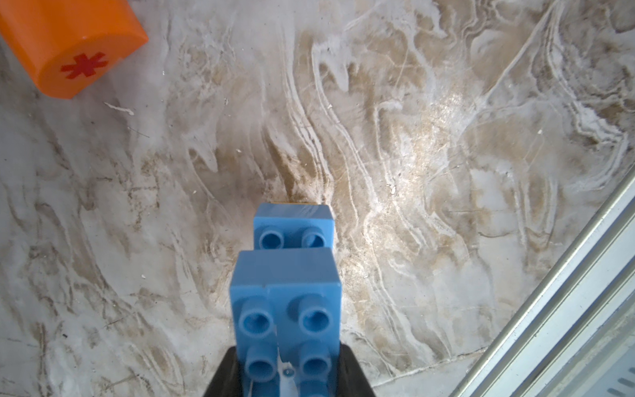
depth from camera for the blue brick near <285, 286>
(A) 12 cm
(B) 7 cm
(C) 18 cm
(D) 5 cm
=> (B)
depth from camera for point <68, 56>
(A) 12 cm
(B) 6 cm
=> (A)
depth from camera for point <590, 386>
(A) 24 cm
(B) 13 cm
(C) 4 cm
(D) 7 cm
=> (A)
